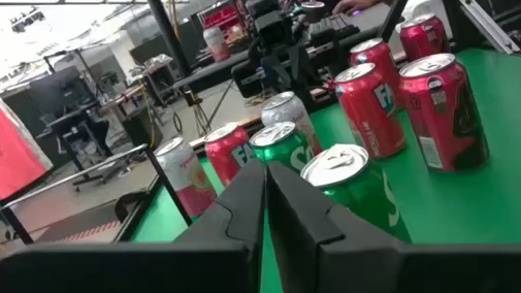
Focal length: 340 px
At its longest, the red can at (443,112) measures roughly 12.6 centimetres.
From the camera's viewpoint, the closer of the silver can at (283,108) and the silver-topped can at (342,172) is the silver-topped can.
